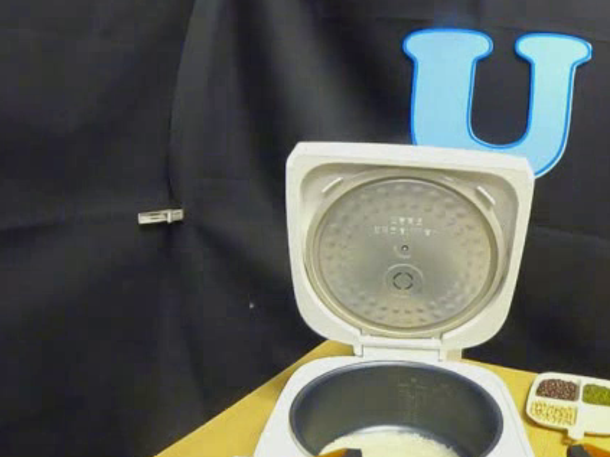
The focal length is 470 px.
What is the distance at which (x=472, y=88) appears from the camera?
2.310ft

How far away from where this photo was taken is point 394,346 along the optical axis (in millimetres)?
487

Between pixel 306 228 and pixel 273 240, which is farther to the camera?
pixel 273 240

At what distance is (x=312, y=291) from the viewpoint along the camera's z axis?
0.490 meters

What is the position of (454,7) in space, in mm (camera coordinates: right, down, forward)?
(227, -442, 689)

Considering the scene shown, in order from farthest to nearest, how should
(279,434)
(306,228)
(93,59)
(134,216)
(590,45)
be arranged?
(134,216) → (93,59) → (590,45) → (306,228) → (279,434)

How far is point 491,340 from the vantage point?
0.759 metres

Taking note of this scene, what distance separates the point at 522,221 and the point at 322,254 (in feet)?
0.674

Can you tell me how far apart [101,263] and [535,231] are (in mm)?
832

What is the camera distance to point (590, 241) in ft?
2.100

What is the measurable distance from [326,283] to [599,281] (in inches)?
19.01

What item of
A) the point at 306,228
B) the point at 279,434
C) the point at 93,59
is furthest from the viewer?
the point at 93,59

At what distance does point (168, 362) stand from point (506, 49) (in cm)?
101.2

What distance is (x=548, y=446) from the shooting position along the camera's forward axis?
1.573 ft

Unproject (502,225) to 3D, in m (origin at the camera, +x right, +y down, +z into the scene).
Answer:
(0.185, -0.004, 0.406)

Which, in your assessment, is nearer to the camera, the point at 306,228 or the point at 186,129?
the point at 306,228

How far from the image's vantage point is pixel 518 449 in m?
0.320

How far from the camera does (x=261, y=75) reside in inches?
35.32

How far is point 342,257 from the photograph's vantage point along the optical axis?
0.473 metres

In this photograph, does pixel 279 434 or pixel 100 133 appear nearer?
pixel 279 434

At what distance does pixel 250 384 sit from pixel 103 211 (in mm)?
559

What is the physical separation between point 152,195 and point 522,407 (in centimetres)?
84.1

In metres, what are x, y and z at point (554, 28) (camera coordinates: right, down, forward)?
(0.377, -0.387, 0.609)
